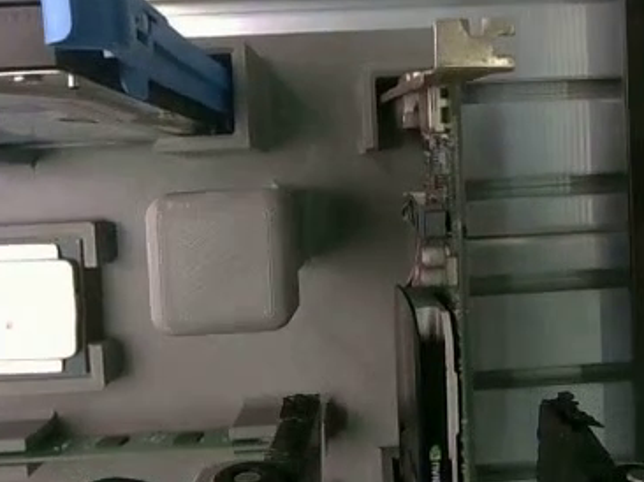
The estimated depth of the tray seen at (335,176) from the camera is 0.278 metres.
Going straight from the spot at pixel (578,326) to the gpu seen at (433,421) covers 0.107 metres.
The gpu seen at (433,421) appears at a camera distance of 0.206 metres.
The distance from the camera to the spot at pixel (122,428) comes out to 0.290 metres.
A string stretched from the spot at pixel (192,368) to the tray seen at (335,176) would measure 0.096 metres.
The estimated depth of the spot at pixel (593,465) from the camera is 0.108 metres.
